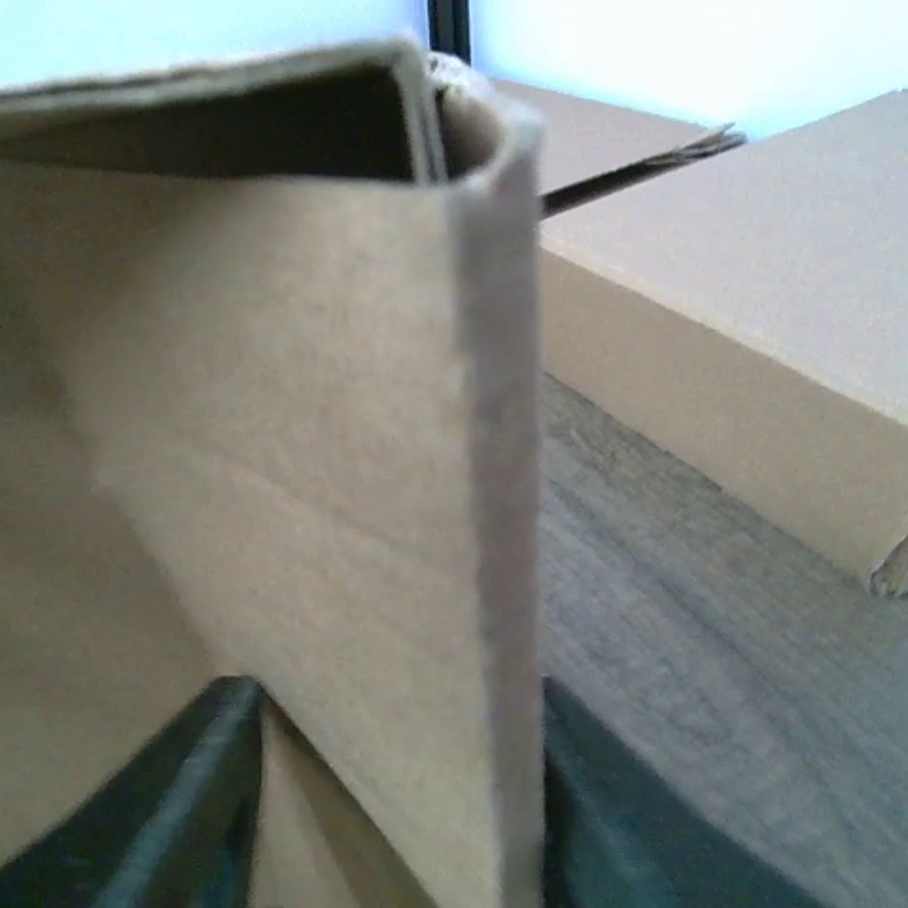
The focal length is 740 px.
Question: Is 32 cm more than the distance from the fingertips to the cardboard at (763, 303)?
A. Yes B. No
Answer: A.

